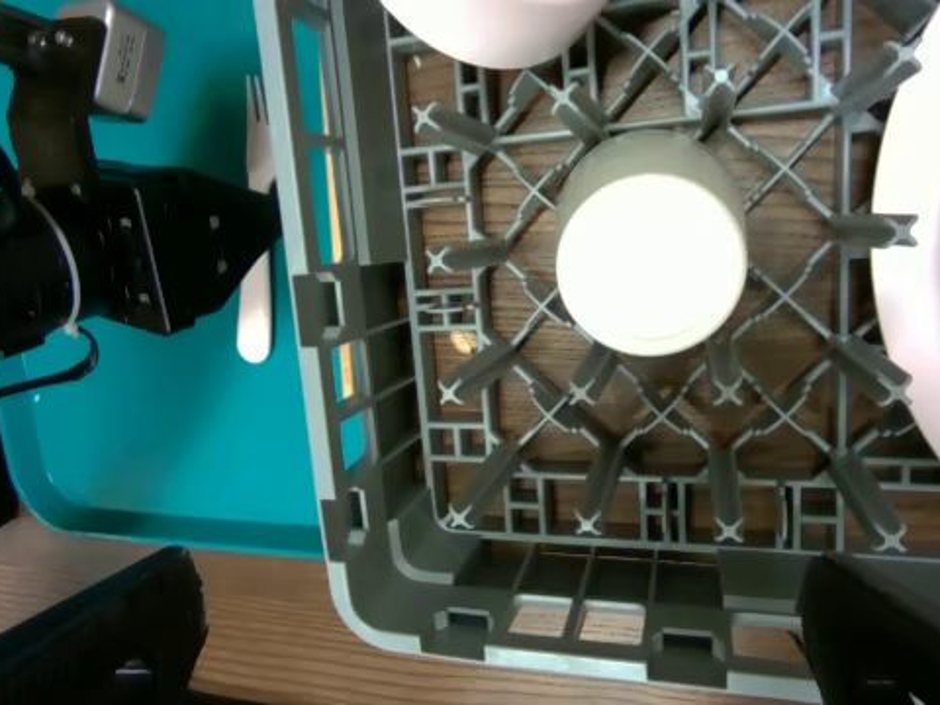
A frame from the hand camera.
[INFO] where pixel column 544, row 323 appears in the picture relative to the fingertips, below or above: above
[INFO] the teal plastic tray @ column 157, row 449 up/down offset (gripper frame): 0.167 metres down
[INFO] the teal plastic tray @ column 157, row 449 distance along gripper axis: 0.286 metres
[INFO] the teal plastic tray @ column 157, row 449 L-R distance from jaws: 0.234 metres to the left
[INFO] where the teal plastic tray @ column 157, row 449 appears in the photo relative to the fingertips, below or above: above
